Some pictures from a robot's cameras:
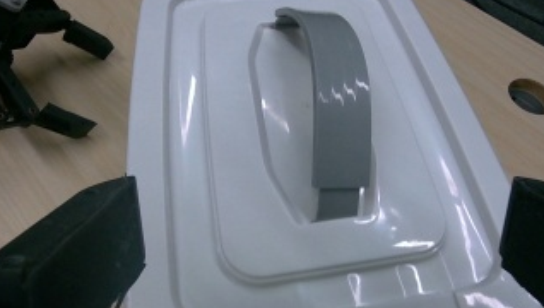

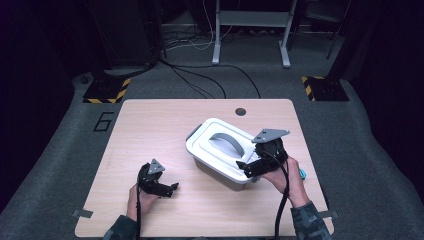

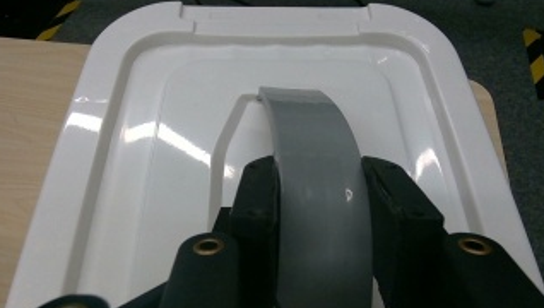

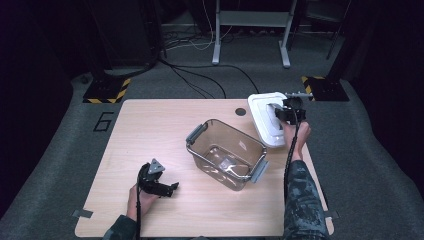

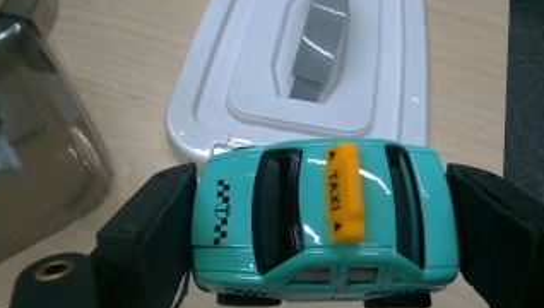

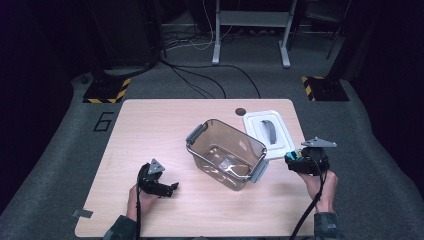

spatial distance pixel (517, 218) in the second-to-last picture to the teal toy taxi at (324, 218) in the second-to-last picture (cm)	4
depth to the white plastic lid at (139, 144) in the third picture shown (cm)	15
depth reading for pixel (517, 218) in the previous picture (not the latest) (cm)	7
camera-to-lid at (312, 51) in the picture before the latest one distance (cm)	24
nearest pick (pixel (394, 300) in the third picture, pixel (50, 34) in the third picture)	pixel (394, 300) in the third picture
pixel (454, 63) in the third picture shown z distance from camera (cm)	17
